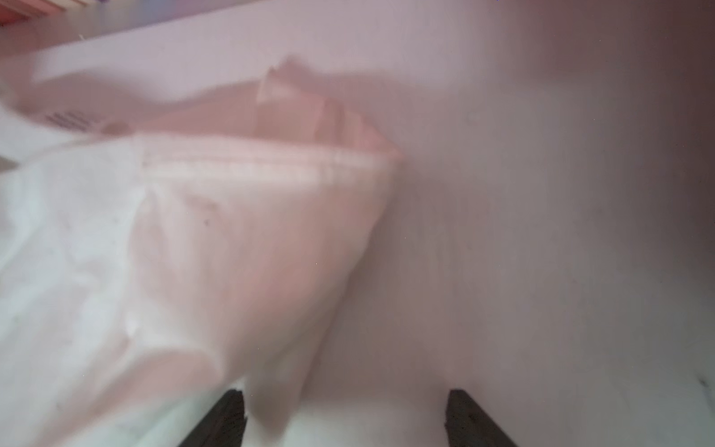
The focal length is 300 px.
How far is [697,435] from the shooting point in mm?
89

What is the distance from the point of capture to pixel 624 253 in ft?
0.320

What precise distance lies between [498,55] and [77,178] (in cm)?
15.2

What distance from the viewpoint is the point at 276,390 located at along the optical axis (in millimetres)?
101

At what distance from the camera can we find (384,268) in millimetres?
105

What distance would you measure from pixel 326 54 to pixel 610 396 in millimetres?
143

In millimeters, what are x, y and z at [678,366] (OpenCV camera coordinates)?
(94, 40, 92)

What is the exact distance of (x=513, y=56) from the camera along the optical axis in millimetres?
110

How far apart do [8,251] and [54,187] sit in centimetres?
2.9

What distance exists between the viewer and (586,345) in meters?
0.095

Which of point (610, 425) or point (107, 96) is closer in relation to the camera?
point (610, 425)

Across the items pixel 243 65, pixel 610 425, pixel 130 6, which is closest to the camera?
pixel 610 425

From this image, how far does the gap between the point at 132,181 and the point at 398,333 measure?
3.96 inches

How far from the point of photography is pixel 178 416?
3.85 inches

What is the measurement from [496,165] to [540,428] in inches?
3.12

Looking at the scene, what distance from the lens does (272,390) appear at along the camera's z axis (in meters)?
0.101

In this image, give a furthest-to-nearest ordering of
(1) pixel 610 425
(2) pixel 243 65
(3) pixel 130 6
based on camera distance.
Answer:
(3) pixel 130 6 → (2) pixel 243 65 → (1) pixel 610 425

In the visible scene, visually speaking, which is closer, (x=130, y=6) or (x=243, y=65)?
(x=243, y=65)

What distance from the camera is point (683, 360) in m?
0.092

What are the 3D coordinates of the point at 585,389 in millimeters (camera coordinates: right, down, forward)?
(70, 48, 94)

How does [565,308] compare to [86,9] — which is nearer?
[565,308]

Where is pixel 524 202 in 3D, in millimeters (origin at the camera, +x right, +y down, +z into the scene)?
(55, -6, 103)
